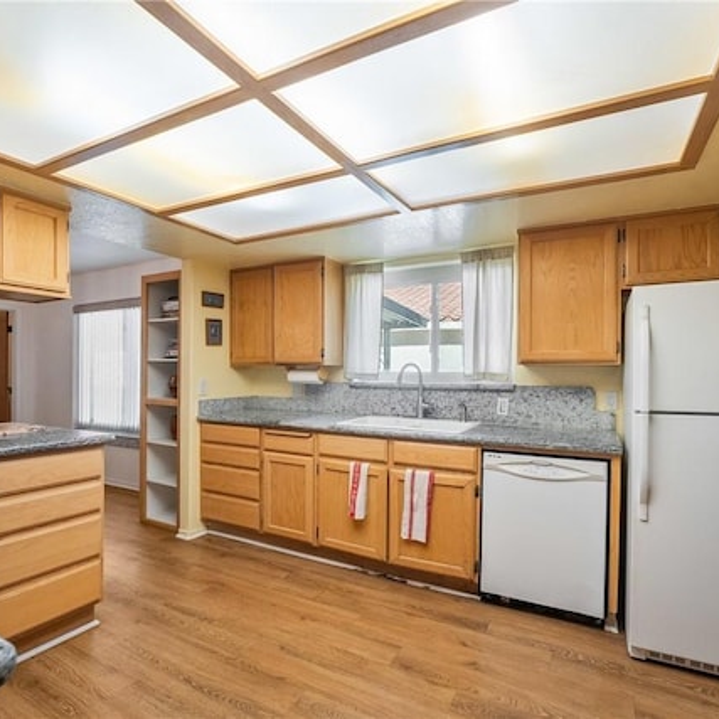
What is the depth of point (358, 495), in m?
2.756
